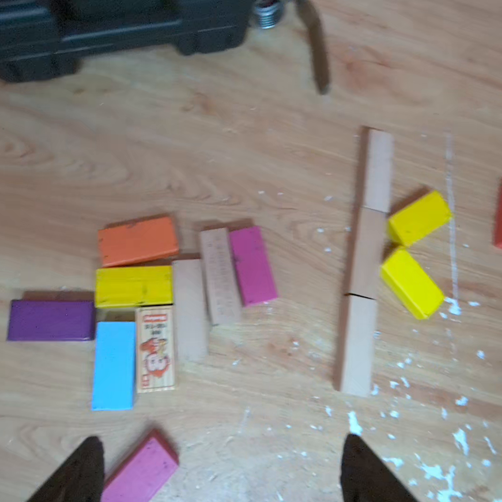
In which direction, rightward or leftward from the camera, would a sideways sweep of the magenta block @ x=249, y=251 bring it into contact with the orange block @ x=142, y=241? Leftward
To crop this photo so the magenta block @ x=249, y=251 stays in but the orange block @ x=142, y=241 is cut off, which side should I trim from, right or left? Left
